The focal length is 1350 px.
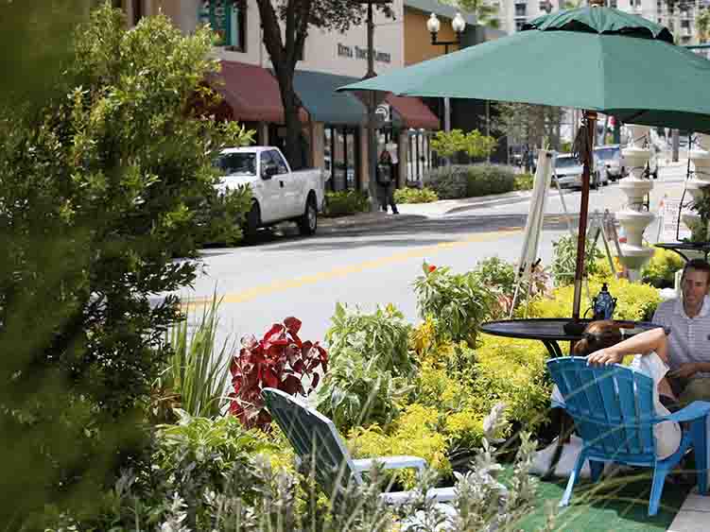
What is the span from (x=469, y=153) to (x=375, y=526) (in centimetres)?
5078

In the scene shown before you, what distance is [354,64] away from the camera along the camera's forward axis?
162ft

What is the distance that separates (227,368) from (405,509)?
134 inches

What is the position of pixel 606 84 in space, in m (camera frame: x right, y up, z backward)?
(1.36, 0.98, -7.27)

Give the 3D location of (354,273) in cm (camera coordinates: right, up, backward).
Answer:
(-1, -11, -1992)

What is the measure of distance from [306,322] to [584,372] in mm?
7984

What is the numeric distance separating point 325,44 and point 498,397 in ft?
129

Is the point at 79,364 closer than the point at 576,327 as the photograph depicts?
Yes

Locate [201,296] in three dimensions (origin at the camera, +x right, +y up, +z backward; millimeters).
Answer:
(-1861, -368, -16471)

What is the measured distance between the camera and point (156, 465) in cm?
475

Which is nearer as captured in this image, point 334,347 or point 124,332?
point 124,332

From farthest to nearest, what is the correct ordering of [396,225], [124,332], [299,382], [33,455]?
[396,225], [299,382], [124,332], [33,455]

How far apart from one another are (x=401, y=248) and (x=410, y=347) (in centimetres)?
1581

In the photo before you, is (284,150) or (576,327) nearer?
(576,327)

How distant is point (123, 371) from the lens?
4.09 m

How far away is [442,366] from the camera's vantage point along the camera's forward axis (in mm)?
8557

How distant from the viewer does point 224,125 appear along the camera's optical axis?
4.26 meters

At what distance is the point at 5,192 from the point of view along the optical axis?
3.46 metres

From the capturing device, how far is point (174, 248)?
4.04 metres

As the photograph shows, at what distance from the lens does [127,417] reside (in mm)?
4125

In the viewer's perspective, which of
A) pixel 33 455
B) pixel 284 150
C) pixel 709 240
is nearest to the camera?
pixel 33 455

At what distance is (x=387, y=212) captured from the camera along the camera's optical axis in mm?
37459

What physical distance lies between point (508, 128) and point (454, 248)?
156 ft
